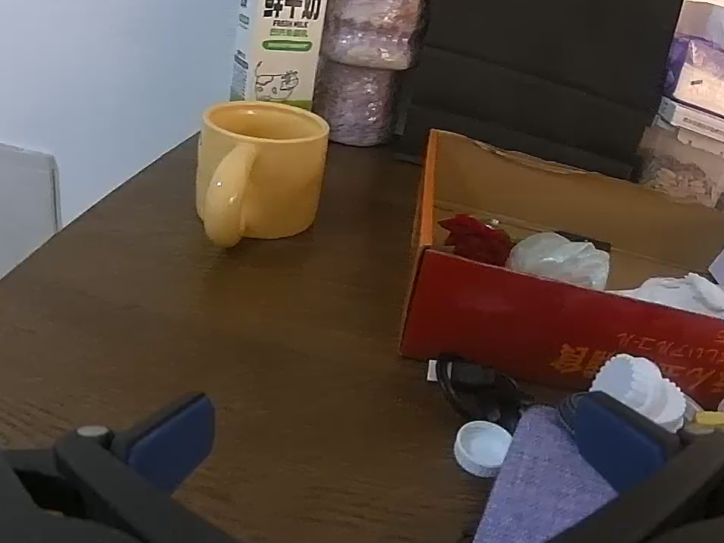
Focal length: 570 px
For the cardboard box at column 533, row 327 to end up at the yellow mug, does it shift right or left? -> left
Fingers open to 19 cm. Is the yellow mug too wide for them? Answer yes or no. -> no
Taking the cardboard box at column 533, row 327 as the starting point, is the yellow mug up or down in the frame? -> up
